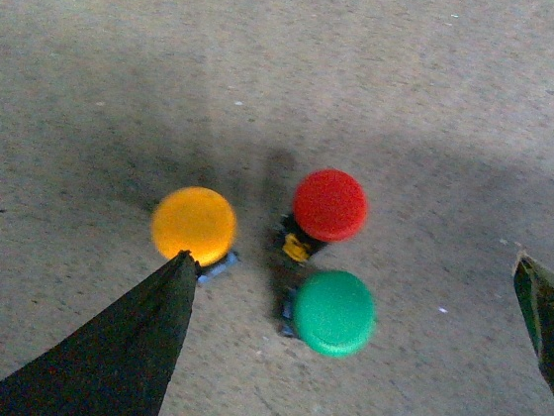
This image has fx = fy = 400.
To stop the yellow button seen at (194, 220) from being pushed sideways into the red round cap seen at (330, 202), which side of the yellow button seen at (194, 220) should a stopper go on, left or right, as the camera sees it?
right

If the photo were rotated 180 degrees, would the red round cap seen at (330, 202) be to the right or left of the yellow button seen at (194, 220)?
left

